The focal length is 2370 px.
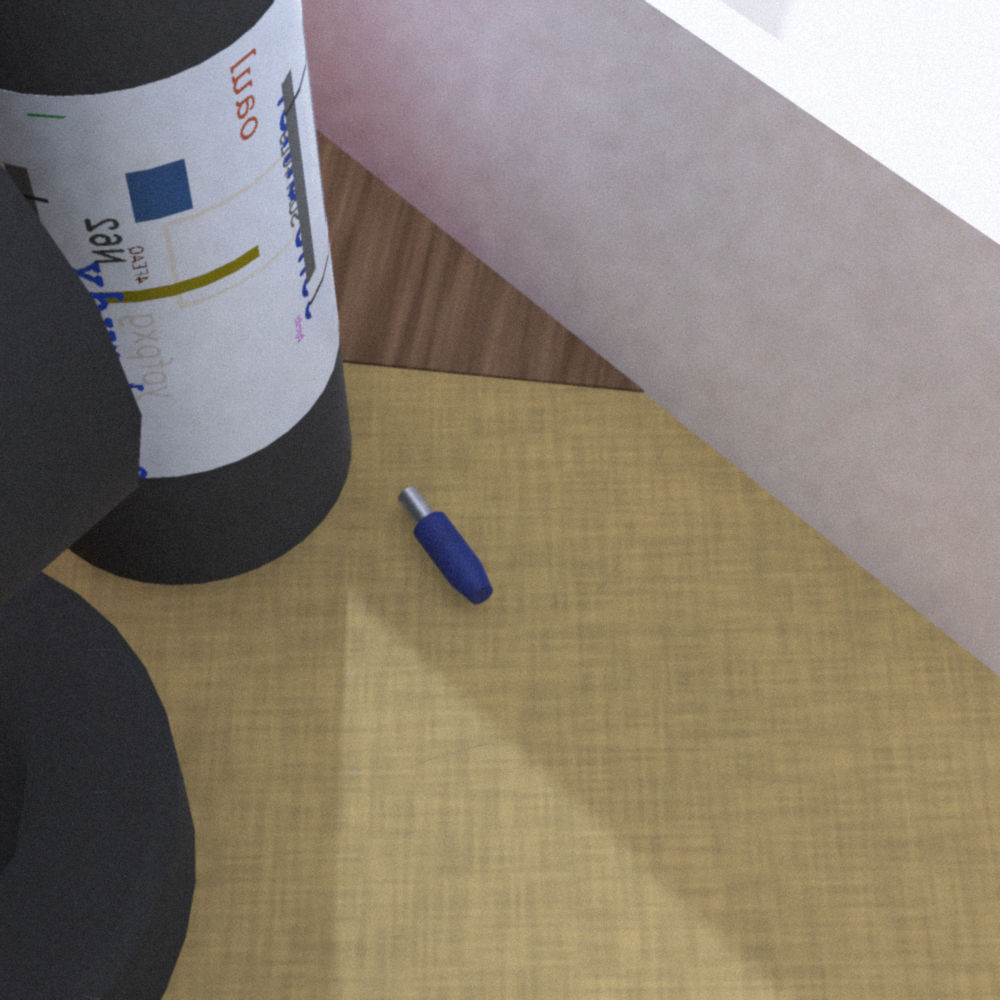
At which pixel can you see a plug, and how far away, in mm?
[446, 547], 533 mm

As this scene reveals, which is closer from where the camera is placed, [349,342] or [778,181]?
[778,181]

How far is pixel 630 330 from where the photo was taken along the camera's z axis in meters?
0.558

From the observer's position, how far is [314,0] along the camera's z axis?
586 millimetres

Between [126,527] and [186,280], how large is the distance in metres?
0.081

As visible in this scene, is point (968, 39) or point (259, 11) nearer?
point (259, 11)

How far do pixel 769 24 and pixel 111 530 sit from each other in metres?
0.241

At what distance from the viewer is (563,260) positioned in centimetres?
56.4

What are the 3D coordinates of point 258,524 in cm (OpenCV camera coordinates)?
(-5.4, 0.5, 52.9)

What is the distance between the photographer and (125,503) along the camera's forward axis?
51.5 cm

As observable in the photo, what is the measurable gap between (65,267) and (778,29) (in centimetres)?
32.7

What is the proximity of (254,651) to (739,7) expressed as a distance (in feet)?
0.787

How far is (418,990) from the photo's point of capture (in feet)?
1.565

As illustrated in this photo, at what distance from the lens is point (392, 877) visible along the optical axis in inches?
19.40

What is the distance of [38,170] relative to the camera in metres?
0.434

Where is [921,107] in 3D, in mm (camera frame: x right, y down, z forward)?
(111, -103, 623)

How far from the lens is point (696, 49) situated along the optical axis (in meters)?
0.473

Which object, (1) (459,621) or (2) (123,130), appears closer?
(2) (123,130)
